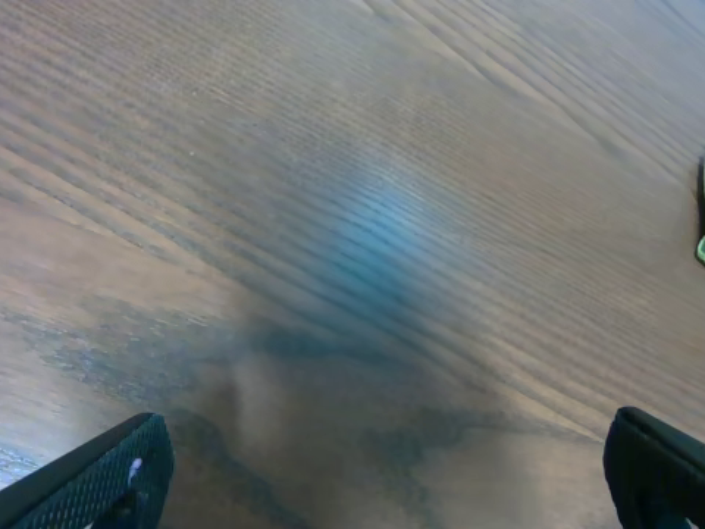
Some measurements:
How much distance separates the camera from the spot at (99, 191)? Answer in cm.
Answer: Approx. 17.6 cm.
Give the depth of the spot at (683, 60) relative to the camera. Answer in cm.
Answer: Approx. 37.6 cm.
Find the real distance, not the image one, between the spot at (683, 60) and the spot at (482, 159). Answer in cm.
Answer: Approx. 26.6 cm.
